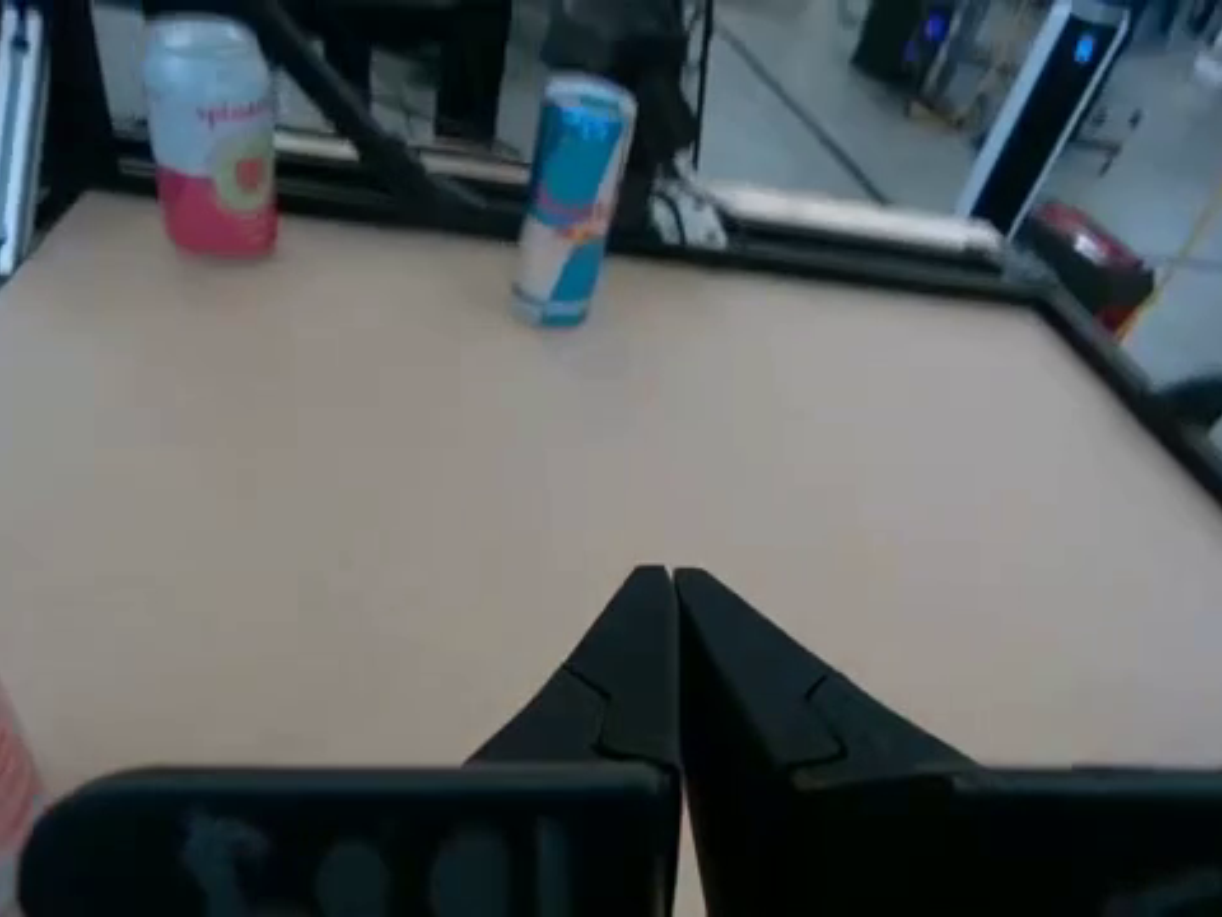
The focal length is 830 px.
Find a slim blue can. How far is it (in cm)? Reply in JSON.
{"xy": [586, 118], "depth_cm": 45.2}
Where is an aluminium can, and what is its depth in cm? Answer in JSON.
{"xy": [207, 75], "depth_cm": 44.1}
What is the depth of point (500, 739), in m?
0.063
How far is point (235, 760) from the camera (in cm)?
27.5
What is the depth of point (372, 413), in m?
0.430
